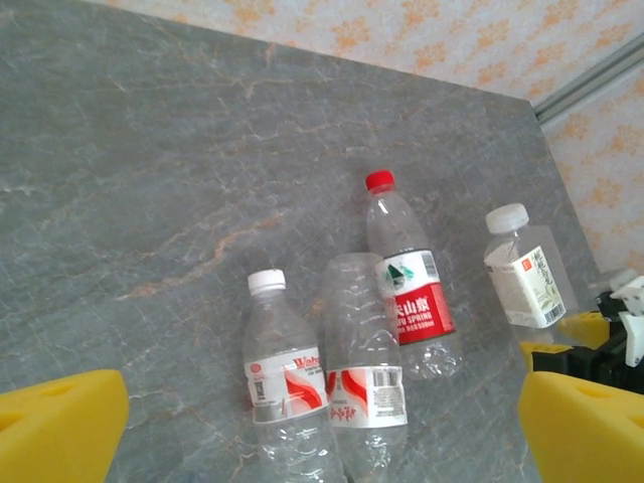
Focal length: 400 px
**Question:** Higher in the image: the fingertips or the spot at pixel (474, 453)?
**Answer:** The fingertips.

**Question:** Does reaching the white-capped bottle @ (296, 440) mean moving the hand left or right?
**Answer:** Left.

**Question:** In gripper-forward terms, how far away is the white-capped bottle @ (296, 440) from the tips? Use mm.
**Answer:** 130 mm.

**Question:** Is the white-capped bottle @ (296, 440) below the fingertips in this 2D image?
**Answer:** Yes.

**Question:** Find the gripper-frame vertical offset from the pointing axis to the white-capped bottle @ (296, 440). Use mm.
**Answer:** Down by 188 mm.

